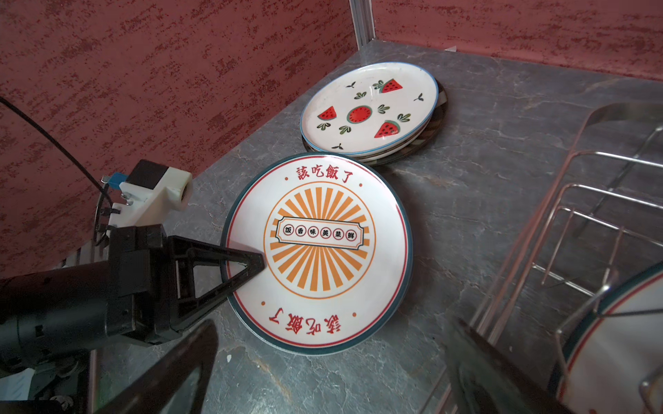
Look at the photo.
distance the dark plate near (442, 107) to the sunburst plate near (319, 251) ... 25 centimetres
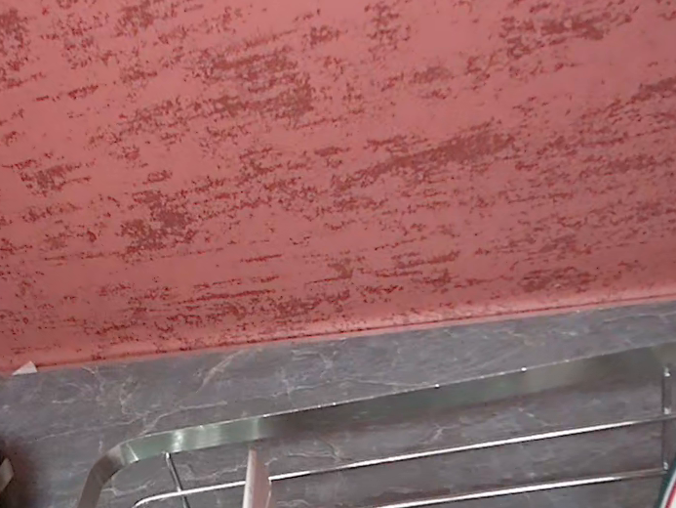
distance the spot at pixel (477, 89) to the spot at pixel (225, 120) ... 18 centimetres
